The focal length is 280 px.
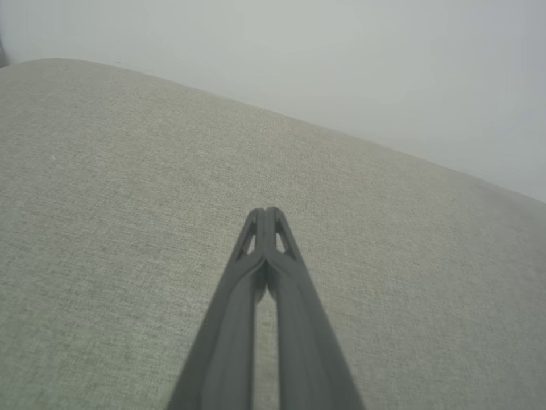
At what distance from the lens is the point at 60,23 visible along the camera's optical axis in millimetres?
556

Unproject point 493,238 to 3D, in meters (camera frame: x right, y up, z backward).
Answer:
(0.261, -0.040, -0.319)

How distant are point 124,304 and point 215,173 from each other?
0.141 metres

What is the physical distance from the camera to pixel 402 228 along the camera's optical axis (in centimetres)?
28.7

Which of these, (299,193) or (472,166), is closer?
(299,193)

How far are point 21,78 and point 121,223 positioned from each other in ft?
0.957

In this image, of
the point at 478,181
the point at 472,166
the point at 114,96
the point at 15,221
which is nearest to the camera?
the point at 15,221

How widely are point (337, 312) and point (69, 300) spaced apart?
0.168m

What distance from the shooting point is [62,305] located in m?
0.158

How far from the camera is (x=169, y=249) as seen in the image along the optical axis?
19.8cm

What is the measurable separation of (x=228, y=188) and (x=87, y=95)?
22.5cm

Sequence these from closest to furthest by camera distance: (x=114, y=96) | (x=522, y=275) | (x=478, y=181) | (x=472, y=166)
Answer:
(x=522, y=275)
(x=114, y=96)
(x=478, y=181)
(x=472, y=166)

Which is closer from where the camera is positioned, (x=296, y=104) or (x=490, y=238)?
(x=490, y=238)

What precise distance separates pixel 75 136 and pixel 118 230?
5.10 inches

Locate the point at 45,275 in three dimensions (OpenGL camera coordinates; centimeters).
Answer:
(-13.7, -4.2, -16.7)

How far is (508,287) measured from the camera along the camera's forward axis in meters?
0.263

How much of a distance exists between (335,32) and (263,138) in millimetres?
321

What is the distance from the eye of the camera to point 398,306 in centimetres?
21.6

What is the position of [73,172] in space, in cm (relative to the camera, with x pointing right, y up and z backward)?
(-16.4, 2.7, -22.8)

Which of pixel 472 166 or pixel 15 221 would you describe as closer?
pixel 15 221

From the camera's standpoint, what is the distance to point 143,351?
0.504 feet

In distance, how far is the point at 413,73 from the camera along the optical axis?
54.3cm

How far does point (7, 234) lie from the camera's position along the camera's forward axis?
17.8 cm
